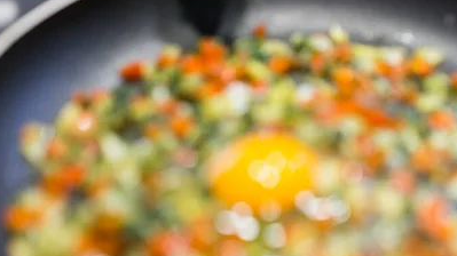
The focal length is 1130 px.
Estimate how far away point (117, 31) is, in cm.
41.8
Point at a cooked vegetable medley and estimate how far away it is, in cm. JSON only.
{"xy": [283, 199], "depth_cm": 37.0}
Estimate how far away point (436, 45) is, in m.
0.44
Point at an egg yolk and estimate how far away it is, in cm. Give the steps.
Position in the image: (262, 170)
Opposite edges: (209, 178), (315, 162)
Size in the image = √((315 - 209)² + (178 - 162)²) = 107 px
Physical size ≈ 3.6 cm
Distance from the camera = focal length · physical size / size in the image = 1130 · 3.6 / 107 = 38.0 cm
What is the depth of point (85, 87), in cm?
40.7
